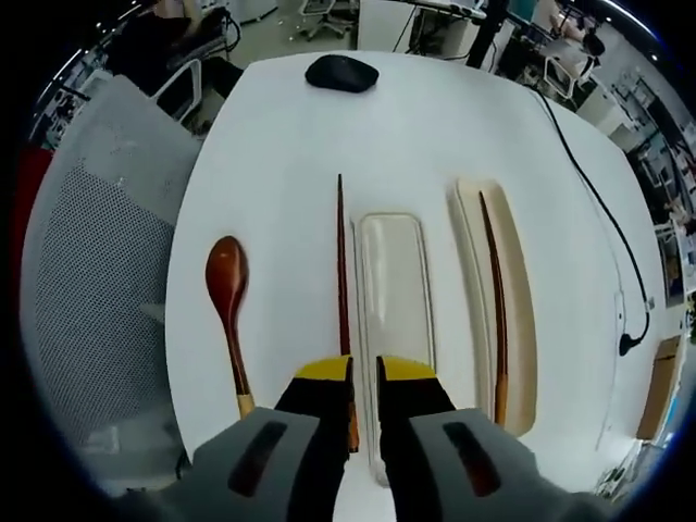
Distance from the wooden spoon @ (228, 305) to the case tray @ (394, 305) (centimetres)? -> About 13 centimeters
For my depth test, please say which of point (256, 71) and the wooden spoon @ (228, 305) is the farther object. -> Point (256, 71)
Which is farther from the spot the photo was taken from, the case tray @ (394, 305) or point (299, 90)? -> Point (299, 90)
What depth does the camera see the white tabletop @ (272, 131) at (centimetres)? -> About 22 centimeters
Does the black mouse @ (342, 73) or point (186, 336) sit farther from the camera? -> The black mouse @ (342, 73)
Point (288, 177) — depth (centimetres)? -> About 20 centimeters
